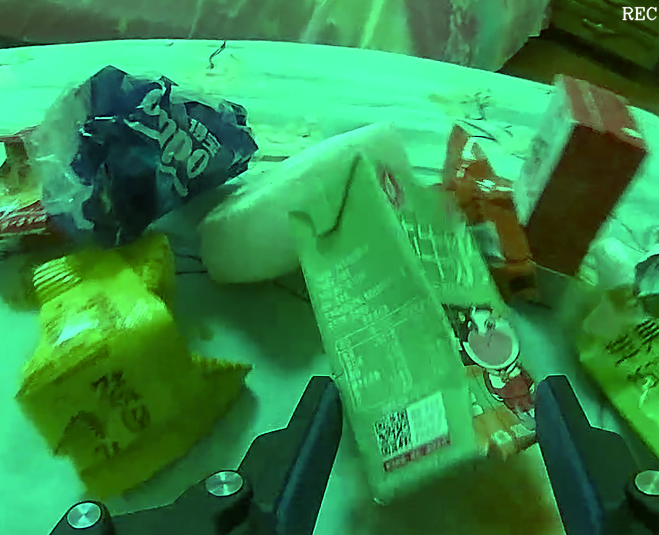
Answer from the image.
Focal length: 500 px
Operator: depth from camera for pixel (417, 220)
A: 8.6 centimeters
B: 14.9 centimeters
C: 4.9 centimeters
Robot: B
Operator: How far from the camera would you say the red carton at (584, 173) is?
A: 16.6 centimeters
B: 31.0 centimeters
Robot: A
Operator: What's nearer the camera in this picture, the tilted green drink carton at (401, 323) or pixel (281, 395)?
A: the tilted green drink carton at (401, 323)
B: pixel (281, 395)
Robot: A
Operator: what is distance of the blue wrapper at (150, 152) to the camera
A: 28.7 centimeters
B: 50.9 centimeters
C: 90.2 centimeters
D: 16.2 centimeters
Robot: D
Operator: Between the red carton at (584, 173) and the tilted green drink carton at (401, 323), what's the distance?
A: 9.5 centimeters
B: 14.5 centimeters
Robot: A
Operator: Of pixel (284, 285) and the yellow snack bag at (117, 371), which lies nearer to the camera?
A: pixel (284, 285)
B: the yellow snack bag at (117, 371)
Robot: B
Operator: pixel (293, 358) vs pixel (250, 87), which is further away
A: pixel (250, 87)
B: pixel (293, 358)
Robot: A
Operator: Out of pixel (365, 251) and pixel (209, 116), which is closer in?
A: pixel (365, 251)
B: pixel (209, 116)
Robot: A
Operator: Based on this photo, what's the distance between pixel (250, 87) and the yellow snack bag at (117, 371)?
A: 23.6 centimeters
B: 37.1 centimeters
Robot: A
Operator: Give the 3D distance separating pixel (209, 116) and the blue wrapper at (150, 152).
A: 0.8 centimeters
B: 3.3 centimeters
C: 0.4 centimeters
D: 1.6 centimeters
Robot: B
